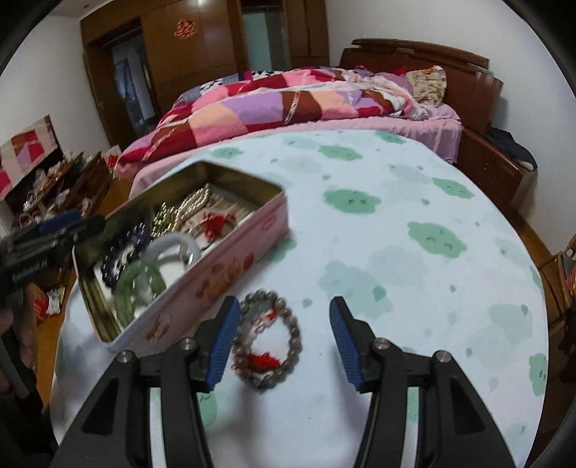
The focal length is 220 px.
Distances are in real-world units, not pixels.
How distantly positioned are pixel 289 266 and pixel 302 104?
88.4 cm

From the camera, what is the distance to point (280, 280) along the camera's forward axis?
18.1 centimetres

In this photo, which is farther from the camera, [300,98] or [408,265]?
[300,98]

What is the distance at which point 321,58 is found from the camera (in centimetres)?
240.1

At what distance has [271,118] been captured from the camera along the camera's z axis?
792 millimetres

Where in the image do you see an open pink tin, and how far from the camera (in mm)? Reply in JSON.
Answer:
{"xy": [216, 274], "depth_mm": 157}

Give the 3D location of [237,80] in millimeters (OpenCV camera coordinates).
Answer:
(-383, -1446, 1505)

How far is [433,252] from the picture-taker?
17.8cm

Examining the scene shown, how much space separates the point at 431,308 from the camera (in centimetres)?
14.3

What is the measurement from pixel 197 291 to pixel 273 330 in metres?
0.06

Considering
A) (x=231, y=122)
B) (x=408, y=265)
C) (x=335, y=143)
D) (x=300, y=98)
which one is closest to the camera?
(x=408, y=265)

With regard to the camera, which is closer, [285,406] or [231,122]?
[285,406]

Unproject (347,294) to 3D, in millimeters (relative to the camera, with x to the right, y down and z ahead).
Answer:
(52, 38, 165)

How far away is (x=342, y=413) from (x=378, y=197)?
0.22m

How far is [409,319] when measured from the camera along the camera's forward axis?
0.14 m

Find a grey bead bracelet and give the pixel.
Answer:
(268, 342)

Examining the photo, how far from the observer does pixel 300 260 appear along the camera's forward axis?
193 millimetres

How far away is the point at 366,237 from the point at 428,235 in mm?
71

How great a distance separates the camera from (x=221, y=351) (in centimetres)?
8.3
